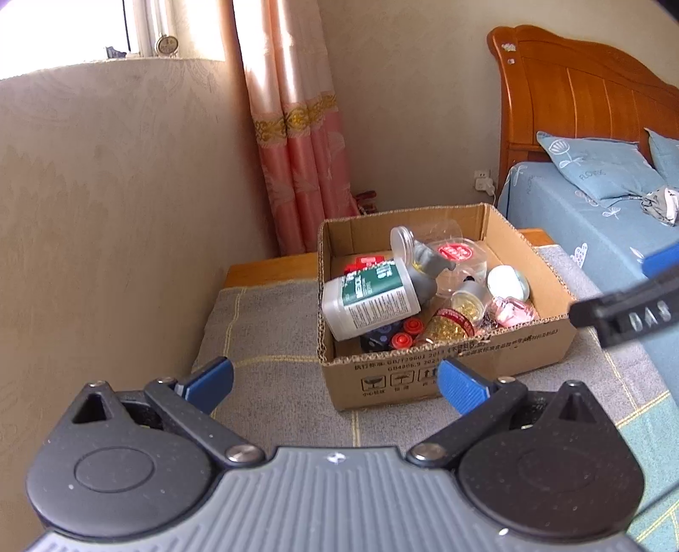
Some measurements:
the gold-filled jar near <456, 314> distance from viewpoint: 28 cm
distance from point <520, 60> to the blue sheet near <586, 229>: 78 cm
range offset the round pale green case near <507, 282> behind point <130, 426>: 27 cm
point <520, 60> z distance from camera: 88 cm
depth reading for the open cardboard box near <495, 359>: 25 cm
the blue sheet near <586, 229> distance from viewpoint: 69 cm
depth reading for the green label near <369, 294>: 27 cm
